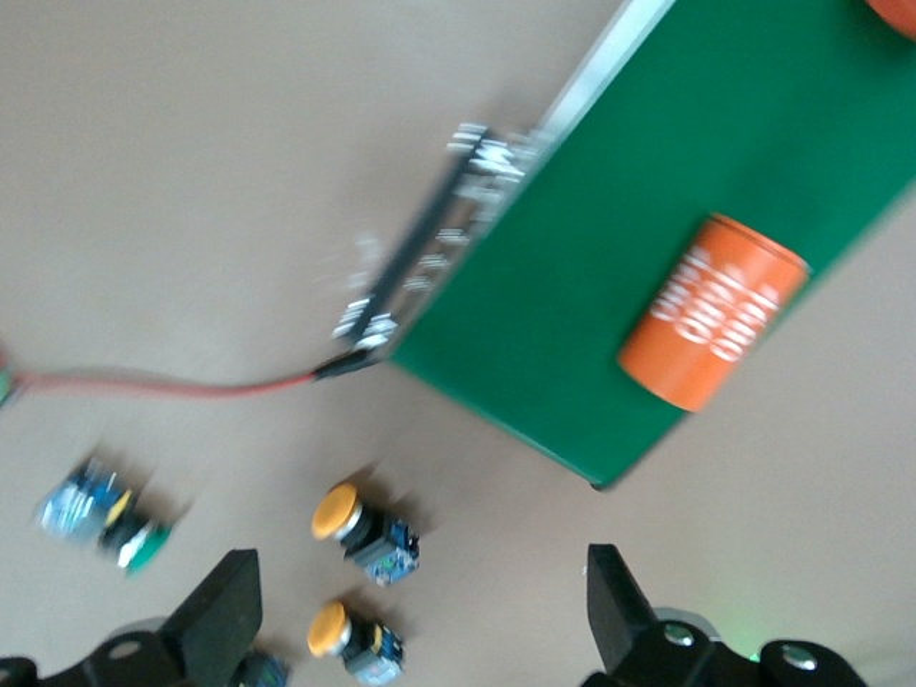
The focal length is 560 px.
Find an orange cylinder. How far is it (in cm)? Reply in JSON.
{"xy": [726, 289], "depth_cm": 25.1}
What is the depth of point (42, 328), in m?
0.34
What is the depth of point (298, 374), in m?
0.36
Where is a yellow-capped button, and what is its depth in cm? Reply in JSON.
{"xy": [338, 507], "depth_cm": 38.3}
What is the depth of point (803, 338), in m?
0.36
